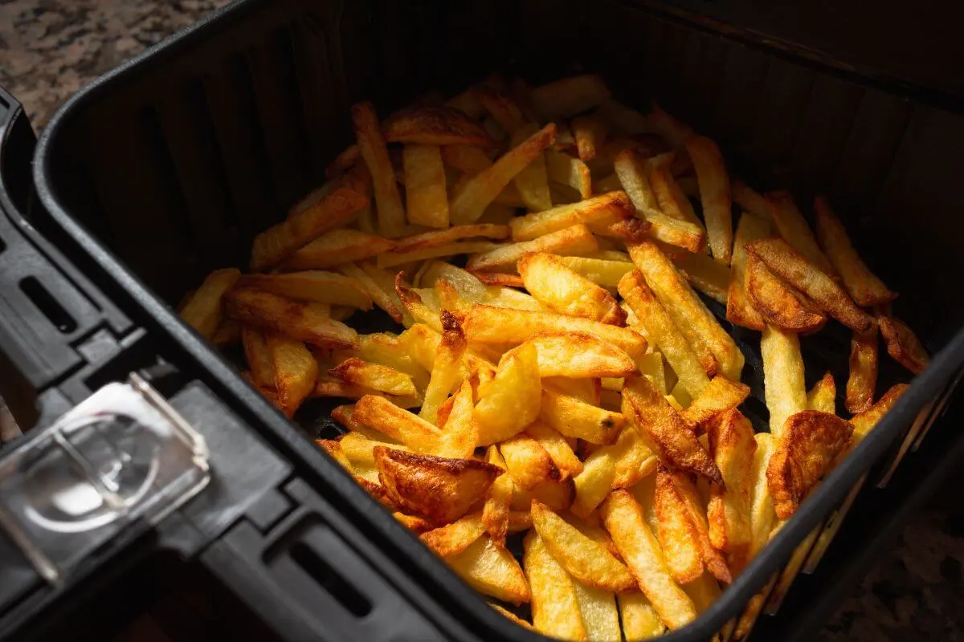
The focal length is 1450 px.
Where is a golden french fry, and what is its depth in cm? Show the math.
Pixel: (686, 307)
Opposite edges: (635, 244), (739, 373)
Span in pixels = √((739 - 635)² + (373 - 244)²) = 166 px
Actual span ≈ 6.3 cm
Distance from the camera = focal length × actual span / span in pixels = 1450 × 6.3 / 166 = 55.0 cm
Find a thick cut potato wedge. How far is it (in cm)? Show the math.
Pixel: (541, 323)
Opposite edges: (463, 321), (645, 339)
Span in pixels = √((645 - 463)² + (339 - 321)²) = 183 px
Actual span ≈ 6.6 cm
Distance from the camera = focal length × actual span / span in pixels = 1450 × 6.6 / 183 = 52.3 cm
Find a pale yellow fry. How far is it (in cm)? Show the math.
Pixel: (379, 169)
Opposite edges: (361, 103), (396, 236)
Span in pixels = √((396 - 361)² + (236 - 103)²) = 138 px
Actual span ≈ 5.5 cm
Distance from the camera = focal length × actual span / span in pixels = 1450 × 5.5 / 138 = 57.8 cm
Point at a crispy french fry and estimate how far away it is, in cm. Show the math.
Pixel: (288, 318)
Opposite edges: (226, 298), (357, 341)
Span in pixels = √((357 - 226)² + (341 - 298)²) = 138 px
Actual span ≈ 5.1 cm
Distance from the camera = focal length × actual span / span in pixels = 1450 × 5.1 / 138 = 53.6 cm
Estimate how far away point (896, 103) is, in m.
0.551
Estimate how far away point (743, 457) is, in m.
0.500
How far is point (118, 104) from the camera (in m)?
0.513
